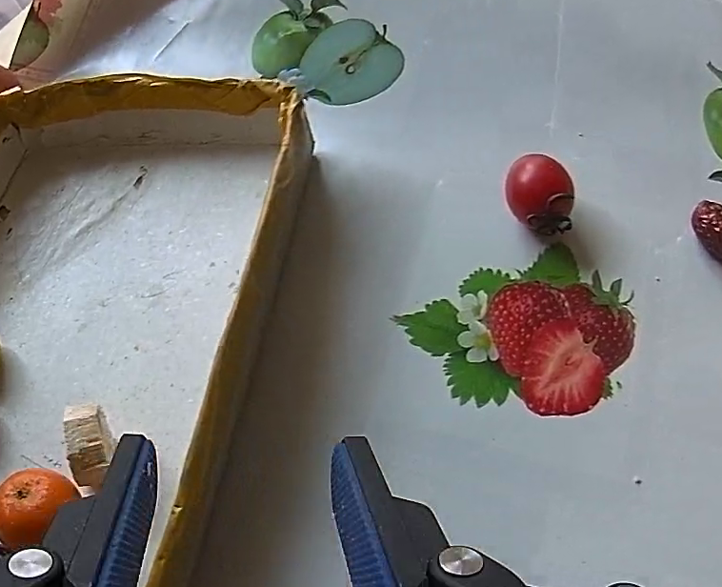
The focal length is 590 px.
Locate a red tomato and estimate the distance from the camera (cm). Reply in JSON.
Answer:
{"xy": [539, 189], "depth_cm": 22.2}

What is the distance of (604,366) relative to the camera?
209mm

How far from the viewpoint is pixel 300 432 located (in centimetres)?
20.8

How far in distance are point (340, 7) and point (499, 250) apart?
176 mm

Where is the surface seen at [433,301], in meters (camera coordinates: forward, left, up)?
(0.231, -0.029, -0.003)

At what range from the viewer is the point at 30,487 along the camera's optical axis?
0.559 feet

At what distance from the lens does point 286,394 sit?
0.707ft

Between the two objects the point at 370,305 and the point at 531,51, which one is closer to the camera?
the point at 370,305

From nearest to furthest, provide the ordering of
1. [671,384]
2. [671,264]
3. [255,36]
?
1. [671,384]
2. [671,264]
3. [255,36]

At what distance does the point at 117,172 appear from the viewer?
282 millimetres

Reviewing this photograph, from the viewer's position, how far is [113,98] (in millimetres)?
270

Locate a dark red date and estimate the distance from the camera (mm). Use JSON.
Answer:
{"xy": [720, 229], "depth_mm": 215}

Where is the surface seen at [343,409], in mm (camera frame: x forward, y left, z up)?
(211, 6, -42)

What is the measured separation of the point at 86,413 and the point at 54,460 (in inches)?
1.60

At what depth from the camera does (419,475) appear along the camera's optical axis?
0.641ft

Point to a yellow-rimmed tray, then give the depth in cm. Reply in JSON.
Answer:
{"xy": [225, 370], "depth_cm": 18.3}

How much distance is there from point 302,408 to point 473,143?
146 mm

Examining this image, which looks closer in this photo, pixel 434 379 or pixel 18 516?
pixel 18 516

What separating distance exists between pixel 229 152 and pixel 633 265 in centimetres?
19.5

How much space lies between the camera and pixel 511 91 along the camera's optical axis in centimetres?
27.6
